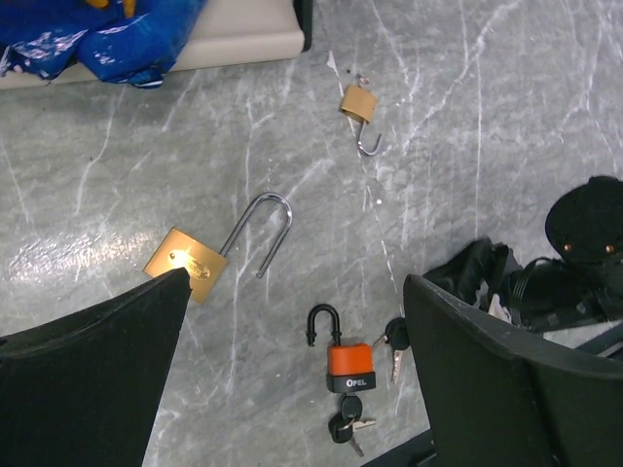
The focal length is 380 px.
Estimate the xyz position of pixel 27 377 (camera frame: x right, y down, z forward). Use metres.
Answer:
(-0.049, 0.025, 0.066)

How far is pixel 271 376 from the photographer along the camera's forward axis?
0.36 metres

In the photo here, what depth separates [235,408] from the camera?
0.34m

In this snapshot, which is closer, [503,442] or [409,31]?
[503,442]

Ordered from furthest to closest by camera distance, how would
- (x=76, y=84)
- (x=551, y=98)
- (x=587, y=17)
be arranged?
(x=587, y=17) → (x=551, y=98) → (x=76, y=84)

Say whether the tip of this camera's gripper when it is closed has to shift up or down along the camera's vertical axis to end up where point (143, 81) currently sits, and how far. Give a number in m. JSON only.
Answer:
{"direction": "up", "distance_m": 0.129}

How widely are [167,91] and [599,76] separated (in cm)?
64.5

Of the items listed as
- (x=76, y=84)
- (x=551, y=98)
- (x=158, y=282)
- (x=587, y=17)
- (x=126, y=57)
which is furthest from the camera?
(x=587, y=17)

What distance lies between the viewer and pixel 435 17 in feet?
1.58

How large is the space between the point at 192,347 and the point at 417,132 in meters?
0.34

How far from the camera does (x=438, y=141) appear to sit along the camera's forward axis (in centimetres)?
46.0

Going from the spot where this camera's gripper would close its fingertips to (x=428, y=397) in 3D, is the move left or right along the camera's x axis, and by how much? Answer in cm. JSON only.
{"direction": "right", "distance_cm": 4.2}

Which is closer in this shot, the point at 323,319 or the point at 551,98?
the point at 323,319

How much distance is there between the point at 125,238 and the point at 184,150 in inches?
3.76

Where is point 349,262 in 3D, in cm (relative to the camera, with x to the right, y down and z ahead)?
(4.2, 2.7, 40.0)

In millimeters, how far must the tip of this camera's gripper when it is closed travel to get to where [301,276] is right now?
230

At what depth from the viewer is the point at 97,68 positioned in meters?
0.25

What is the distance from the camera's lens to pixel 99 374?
88mm

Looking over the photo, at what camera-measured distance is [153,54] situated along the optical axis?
26.8 centimetres

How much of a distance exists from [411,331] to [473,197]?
0.38 m

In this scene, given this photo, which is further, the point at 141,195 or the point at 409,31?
the point at 409,31

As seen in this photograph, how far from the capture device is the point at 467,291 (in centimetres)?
32.5

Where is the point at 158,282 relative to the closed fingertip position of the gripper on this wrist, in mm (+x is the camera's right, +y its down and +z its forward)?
(-44, -2, -24)

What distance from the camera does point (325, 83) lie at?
41.2 cm

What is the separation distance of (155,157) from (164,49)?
0.328 ft

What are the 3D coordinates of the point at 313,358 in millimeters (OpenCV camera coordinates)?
(4, 121, 374)

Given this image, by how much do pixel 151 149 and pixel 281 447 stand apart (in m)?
0.30
